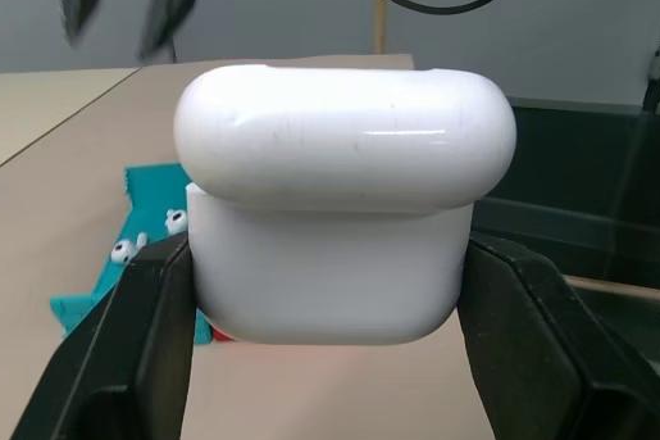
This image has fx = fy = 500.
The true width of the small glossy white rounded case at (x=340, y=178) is 4.6 centimetres.
